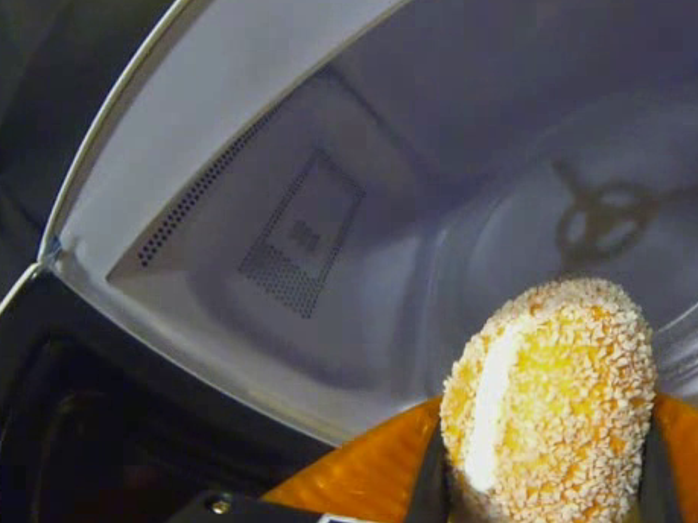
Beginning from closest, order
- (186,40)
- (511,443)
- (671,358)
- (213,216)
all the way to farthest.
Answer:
(186,40)
(511,443)
(671,358)
(213,216)

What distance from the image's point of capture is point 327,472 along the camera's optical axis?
0.11m

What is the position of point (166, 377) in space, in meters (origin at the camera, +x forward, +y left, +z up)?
(0.197, 0.083, -0.057)

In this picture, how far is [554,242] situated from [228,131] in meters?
0.21

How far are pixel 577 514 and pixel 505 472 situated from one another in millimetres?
21

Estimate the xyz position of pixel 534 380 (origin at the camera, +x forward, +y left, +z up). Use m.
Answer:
(0.110, -0.043, -0.034)

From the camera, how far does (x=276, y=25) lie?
0.250 ft

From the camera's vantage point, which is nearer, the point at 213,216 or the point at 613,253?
the point at 613,253

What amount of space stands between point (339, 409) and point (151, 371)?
0.309 ft

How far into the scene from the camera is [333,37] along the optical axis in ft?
0.25

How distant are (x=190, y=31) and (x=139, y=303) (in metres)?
0.14

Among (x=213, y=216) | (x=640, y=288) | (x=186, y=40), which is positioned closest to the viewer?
(x=186, y=40)

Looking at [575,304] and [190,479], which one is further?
[190,479]

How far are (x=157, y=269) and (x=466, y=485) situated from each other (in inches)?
5.92

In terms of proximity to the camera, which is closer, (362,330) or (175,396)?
(175,396)

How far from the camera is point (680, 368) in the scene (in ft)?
0.48

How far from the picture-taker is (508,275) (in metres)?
0.27

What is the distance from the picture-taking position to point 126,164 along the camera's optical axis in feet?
0.39

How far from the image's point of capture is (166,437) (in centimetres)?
18.3

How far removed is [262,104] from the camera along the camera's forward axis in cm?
9.3

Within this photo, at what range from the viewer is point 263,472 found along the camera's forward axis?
206 millimetres

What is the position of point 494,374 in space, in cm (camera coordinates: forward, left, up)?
(11.6, -3.4, -3.3)

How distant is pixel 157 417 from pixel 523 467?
14.8 cm
